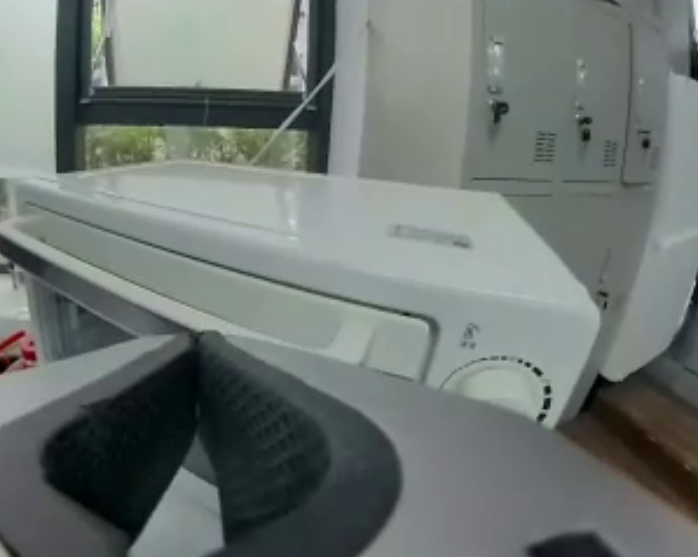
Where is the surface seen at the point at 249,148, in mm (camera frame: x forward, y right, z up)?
(1282, -364, 493)

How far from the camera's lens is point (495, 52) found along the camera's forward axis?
628 millimetres

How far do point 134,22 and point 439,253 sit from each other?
4.590ft

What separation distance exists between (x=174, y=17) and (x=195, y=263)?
1312 mm

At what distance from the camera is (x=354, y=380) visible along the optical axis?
9.3 centimetres

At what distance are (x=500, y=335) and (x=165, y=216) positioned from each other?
0.202 meters

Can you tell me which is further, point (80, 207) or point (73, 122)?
point (73, 122)

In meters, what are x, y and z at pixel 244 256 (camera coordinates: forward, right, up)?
(0.203, -0.059, 0.011)

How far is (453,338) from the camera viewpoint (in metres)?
0.187

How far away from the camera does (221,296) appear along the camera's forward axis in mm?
212

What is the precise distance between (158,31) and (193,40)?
147 millimetres

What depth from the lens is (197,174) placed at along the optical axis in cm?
34.7

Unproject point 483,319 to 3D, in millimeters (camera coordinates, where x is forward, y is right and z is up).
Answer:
(181, 63, -20)

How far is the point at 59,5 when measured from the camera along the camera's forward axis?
0.648 meters

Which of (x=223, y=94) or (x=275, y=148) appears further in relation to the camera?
(x=275, y=148)

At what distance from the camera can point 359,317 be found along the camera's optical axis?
190 millimetres

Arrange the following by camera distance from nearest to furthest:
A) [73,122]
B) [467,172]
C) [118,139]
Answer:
[467,172] → [73,122] → [118,139]

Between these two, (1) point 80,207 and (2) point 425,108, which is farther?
(2) point 425,108

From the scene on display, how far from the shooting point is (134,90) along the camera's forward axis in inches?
36.40

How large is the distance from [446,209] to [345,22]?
3.444ft

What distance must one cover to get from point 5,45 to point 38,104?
0.917 feet

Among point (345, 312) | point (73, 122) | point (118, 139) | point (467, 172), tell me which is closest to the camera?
point (345, 312)

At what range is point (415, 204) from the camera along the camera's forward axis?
316 millimetres
